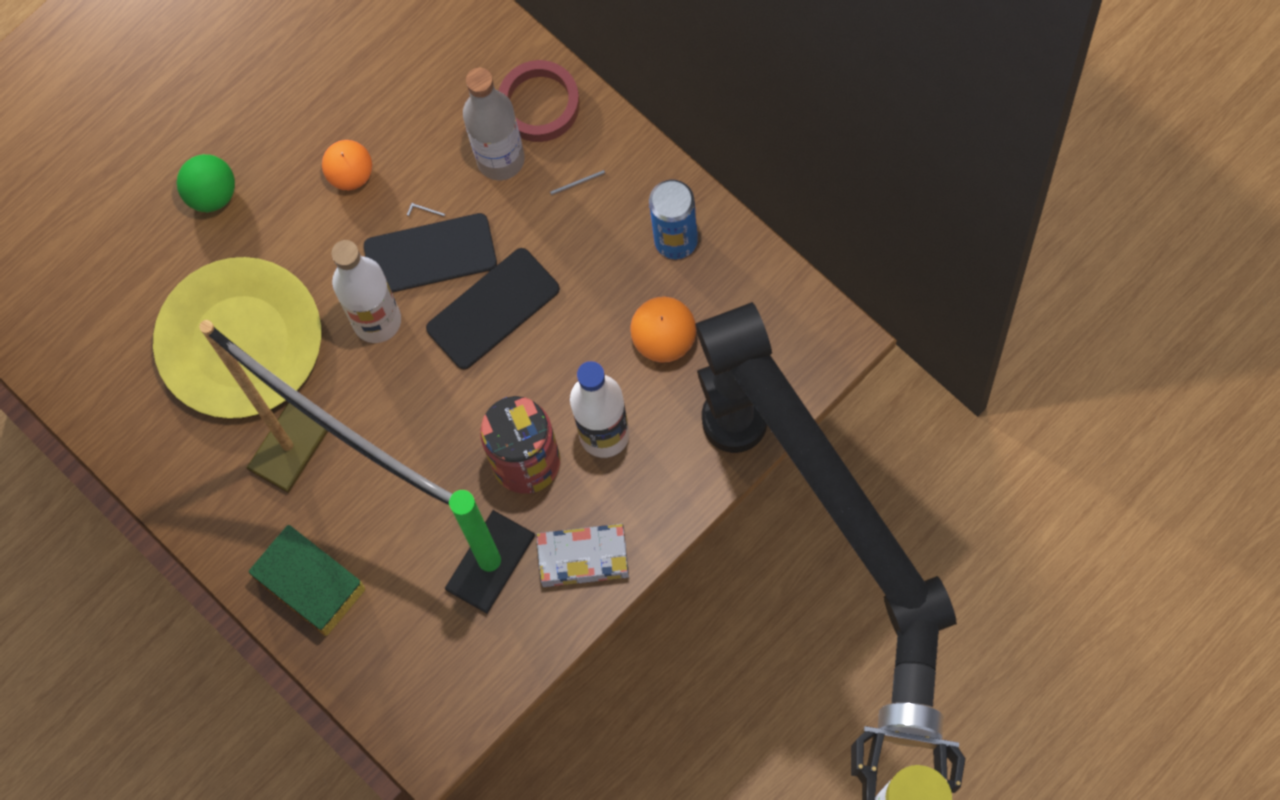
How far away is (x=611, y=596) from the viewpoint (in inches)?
112.45

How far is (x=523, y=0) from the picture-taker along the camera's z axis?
3977 mm

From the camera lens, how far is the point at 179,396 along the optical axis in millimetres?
2933

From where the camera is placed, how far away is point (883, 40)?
9.585 feet

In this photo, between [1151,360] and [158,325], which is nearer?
[158,325]

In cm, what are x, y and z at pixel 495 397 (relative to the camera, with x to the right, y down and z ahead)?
(-17.3, -0.3, 293.5)

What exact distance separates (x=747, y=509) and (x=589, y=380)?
1.112 metres

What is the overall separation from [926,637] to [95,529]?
5.228 feet

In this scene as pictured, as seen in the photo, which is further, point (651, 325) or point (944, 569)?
point (944, 569)

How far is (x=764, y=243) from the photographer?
2.975 metres

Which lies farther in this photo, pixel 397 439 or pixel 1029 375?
pixel 1029 375

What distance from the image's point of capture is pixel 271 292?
2980mm

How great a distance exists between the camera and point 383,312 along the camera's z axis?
2885 mm

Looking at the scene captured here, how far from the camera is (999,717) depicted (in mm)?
3652

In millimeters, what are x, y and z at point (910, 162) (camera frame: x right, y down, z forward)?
(349, -307, 3165)

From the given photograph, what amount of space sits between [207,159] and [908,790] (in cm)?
114.0

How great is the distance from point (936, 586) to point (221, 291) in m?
0.940
